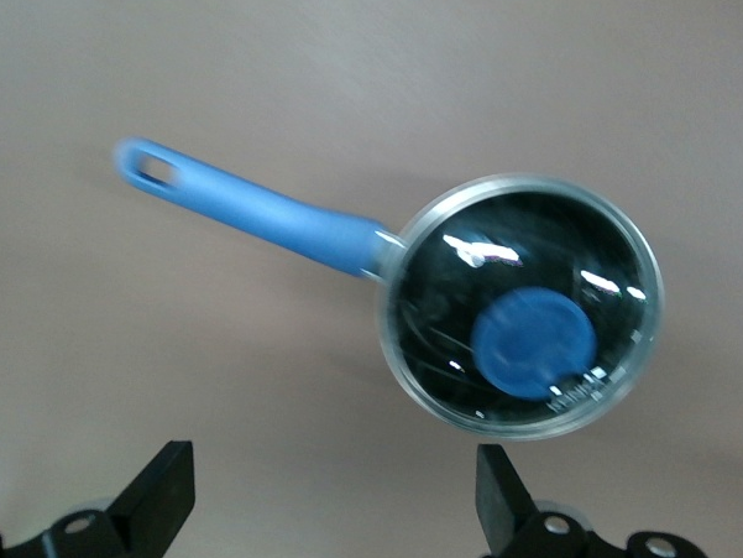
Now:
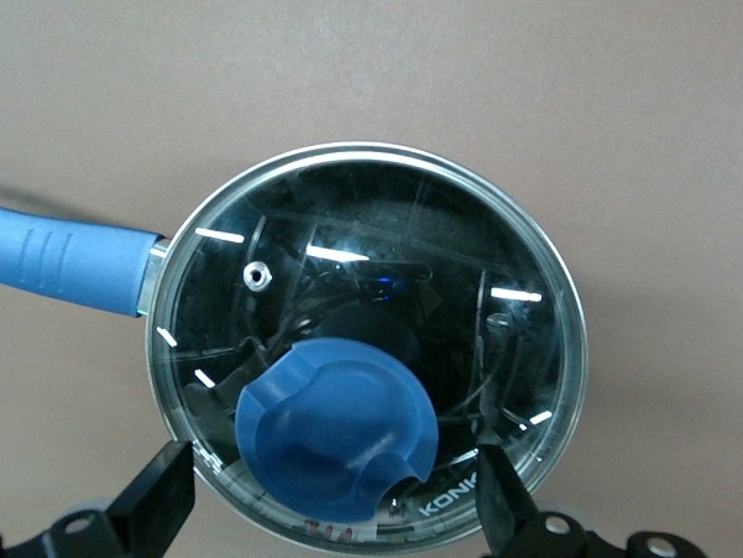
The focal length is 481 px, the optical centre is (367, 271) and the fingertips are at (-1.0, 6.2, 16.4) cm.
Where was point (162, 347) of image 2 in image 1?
[397, 298]
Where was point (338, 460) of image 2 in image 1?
[533, 360]
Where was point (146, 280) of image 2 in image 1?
[377, 253]
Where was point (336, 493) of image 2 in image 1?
[528, 379]
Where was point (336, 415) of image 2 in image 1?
[537, 332]
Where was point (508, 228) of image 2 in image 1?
[615, 232]
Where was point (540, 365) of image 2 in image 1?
[631, 316]
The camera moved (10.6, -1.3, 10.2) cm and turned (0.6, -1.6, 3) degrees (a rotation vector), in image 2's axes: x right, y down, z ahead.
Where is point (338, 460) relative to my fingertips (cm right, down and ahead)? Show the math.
Match in image 1: (533, 360)
Lens distortion: small
Without the rotation = (533, 360) rotated by (-0.6, 1.6, -3) degrees = (553, 357)
Shift in x = 553 - 338 = 215 px
Pixels from centre = 553 - 367 = 186 px
Depth = (focal length * move right - pixels from centre * move ahead) / shift = (481 * 10.6 - 186 * 10.2) / 215 = (5098.6 - 1897.2) / 215 = 3201.4 / 215 = 14.9 cm
Right of the camera = (x - centre x) * depth / focal length = (338 - 367) * 14.9 / 481 = -0.9 cm
Down from the camera = (y - centre y) * depth / focal length = (460 - 271) * 14.9 / 481 = 5.9 cm
Offset = (right, down, depth) - fingertips = (-0.9, 5.9, 14.9) - (-1.0, 6.2, 16.4) = (0.1, -0.3, -1.5) cm
Between the fingers? yes
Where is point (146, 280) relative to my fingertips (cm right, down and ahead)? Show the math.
Match in image 1: (377, 253)
Lens distortion: small
Without the rotation = (377, 253) rotated by (-0.6, 1.6, -3) degrees = (390, 257)
Shift in x = 390 - 146 = 244 px
Pixels from centre = 390 - 367 = 23 px
Depth = (focal length * move right - pixels from centre * move ahead) / shift = (481 * 10.6 - 23 * 10.2) / 244 = (5098.6 - 234.6) / 244 = 4864 / 244 = 19.9 cm
Right of the camera = (x - centre x) * depth / focal length = (146 - 367) * 19.9 / 481 = -9.1 cm
Down from the camera = (y - centre y) * depth / focal length = (280 - 271) * 19.9 / 481 = 0.4 cm
Offset = (right, down, depth) - fingertips = (-9.1, 0.4, 19.9) - (-1.0, 6.2, 16.4) = (-8.1, -5.8, 3.5) cm
Between the fingers? no
